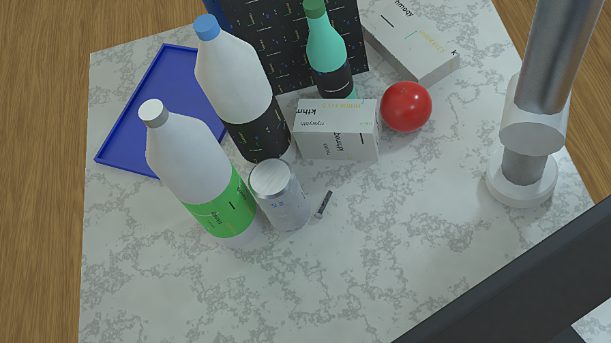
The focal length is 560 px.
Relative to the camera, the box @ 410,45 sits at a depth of thirty-eight inches.
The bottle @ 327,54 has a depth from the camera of thirty-three inches.
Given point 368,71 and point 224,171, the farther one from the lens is point 368,71.
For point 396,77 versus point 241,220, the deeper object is point 396,77.
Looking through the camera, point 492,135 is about thirty-five inches away.
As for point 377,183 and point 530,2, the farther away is point 530,2.
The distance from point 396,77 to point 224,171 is fifteen inches.
